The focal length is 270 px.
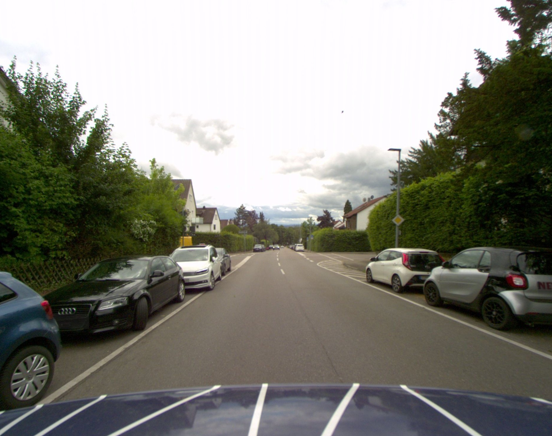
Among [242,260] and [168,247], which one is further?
[242,260]

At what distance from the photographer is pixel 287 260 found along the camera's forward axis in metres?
26.4

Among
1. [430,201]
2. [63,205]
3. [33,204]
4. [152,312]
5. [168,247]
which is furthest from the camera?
[168,247]

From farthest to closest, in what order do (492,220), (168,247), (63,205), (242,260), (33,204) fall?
1. (242,260)
2. (168,247)
3. (492,220)
4. (63,205)
5. (33,204)

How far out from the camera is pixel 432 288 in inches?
272

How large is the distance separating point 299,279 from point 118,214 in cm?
810

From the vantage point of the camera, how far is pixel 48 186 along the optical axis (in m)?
6.91

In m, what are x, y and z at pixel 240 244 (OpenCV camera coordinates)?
(-6.12, 4.70, 46.00)

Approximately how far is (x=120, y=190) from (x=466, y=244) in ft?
45.1

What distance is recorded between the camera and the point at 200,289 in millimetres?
8584

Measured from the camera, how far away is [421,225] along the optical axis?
14825 millimetres

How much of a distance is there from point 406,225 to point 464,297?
11395 millimetres

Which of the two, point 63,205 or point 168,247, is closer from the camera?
point 63,205

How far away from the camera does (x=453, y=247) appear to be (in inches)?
493

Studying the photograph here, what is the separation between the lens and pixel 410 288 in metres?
8.17

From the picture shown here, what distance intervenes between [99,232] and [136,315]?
5948mm

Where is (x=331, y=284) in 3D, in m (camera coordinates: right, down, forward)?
(2.32, 2.82, 11.21)

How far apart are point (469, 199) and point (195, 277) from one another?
10635 mm

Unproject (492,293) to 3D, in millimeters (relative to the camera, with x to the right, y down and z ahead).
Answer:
(3942, 1397, 4946)

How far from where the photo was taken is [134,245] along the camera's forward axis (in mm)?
12097

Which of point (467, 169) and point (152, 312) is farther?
point (467, 169)

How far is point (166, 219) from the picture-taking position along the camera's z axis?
14413 mm

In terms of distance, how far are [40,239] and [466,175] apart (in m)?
11.9
